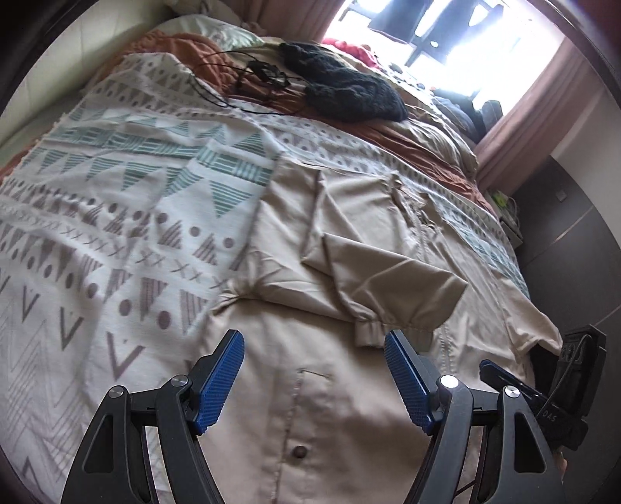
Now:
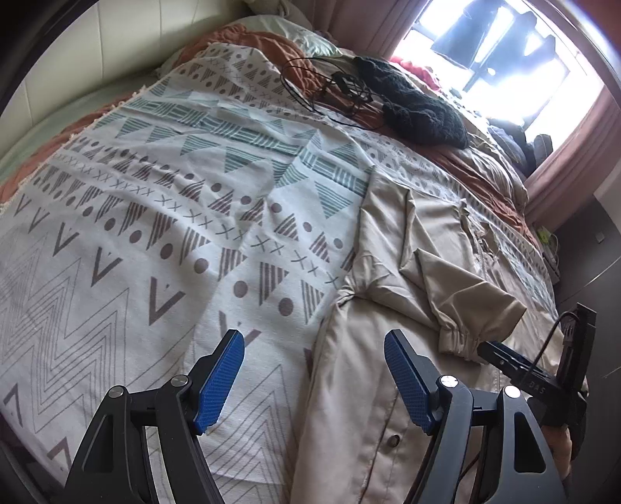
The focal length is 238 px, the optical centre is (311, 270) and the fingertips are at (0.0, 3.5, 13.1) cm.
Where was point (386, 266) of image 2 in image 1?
[278, 259]
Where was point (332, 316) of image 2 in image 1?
[205, 325]
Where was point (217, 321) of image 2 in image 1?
[105, 341]
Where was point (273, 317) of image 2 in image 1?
[154, 331]
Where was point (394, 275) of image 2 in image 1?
[288, 268]
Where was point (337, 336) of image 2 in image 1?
[209, 345]
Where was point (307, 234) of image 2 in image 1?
[193, 240]
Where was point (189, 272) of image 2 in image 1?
[84, 298]
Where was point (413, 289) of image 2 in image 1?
[319, 280]
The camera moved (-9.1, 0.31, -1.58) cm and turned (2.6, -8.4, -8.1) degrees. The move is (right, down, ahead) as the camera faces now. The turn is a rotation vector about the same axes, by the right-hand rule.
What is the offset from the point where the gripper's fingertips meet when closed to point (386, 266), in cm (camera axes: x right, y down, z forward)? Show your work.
Same point in image 1: (278, 259)
Lens distortion: small
Corrected for the turn = (278, 259) rotated by (-2.6, 8.4, 8.1) degrees = (314, 268)
Shift in x = 314 - 386 = -72 px
Pixels from centre = 314 - 311 = 3 px
Depth = (focal length · move right - pixels from centre · move ahead) / shift = (238 · (-9.1) - 3 · (-1.58)) / (-72) = (-2165.8 - (-4.74)) / (-72) = -2161.06 / (-72) = 30.0 cm
Right of the camera ≈ 9.7 cm
Down from the camera ≈ -0.5 cm
From the fingertips = (right, down, depth) - fingertips = (9.7, -0.5, 30.0) - (0.0, 3.5, 13.1) = (9.7, -4.0, 16.9) cm
Would the fingertips close on that exact spot? no
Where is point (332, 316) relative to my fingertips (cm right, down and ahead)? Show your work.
Same point in image 1: (205, 325)
Lens distortion: too large to triangulate
Depth by eye ≈ 21.9 cm
Right of the camera = (x - centre x) · depth / focal length = (332 - 311) · 21.9 / 238 = 1.9 cm
Down from the camera = (y - centre y) · depth / focal length = (316 - 270) · 21.9 / 238 = 4.2 cm
From the fingertips = (right, down, depth) - fingertips = (1.9, 4.2, 21.9) - (0.0, 3.5, 13.1) = (1.9, 0.7, 8.8) cm
Would the fingertips close on that exact spot? no
